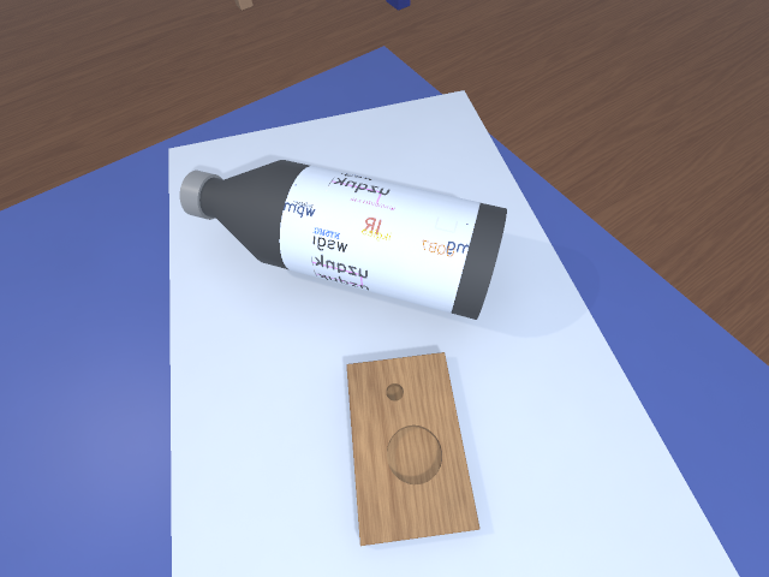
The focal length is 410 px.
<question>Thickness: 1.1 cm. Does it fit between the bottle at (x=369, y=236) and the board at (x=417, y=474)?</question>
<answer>yes</answer>
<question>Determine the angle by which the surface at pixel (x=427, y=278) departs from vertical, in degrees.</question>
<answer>29</answer>
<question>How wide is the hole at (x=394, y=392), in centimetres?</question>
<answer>1.0</answer>
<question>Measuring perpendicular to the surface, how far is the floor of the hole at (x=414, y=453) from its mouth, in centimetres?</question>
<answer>0.5</answer>
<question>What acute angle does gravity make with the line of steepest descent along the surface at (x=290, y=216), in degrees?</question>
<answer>55</answer>
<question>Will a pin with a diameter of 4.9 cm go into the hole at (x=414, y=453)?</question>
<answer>no</answer>
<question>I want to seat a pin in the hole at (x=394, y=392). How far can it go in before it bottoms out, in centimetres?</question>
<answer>0.6</answer>
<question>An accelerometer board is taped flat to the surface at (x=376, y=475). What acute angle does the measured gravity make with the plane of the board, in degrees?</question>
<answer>90</answer>
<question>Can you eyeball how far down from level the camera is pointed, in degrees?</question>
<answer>61</answer>
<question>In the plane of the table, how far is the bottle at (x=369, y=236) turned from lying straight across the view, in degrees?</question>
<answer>18</answer>
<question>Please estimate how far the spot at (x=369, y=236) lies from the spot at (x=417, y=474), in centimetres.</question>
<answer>12.7</answer>
